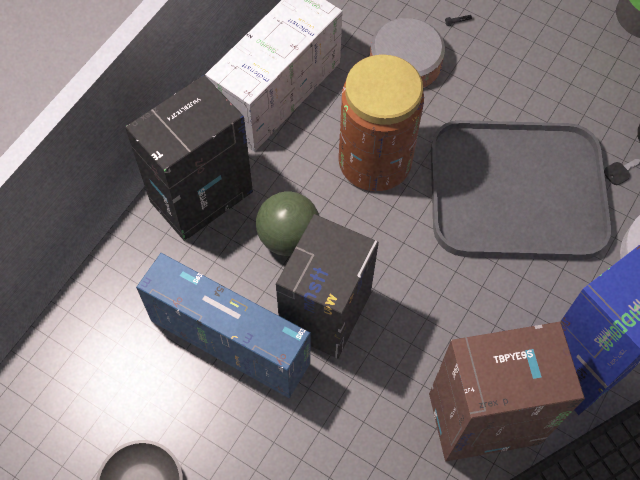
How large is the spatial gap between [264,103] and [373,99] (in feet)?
0.462

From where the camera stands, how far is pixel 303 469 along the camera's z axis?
865mm

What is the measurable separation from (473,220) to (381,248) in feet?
0.344

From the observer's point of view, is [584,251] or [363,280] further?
[584,251]

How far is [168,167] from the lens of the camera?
2.742 ft

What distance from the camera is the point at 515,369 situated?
2.443 ft

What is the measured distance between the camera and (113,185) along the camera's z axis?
98.5cm

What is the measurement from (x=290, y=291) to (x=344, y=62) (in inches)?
14.53

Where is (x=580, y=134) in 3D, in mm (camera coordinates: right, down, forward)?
(294, -119, 1027)

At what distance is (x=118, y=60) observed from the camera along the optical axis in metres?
0.866

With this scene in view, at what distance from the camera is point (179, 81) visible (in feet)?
3.282

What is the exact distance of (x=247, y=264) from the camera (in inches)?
37.70

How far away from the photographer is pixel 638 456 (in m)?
0.856

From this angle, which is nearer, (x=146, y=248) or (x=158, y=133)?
(x=158, y=133)

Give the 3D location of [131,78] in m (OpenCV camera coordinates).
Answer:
(-0.187, -0.161, 0.905)

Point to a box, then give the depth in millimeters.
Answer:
(279, 64), 955 millimeters

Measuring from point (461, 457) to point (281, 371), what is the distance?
0.194 meters

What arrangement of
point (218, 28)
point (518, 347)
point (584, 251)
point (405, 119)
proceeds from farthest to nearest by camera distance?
point (218, 28)
point (584, 251)
point (405, 119)
point (518, 347)
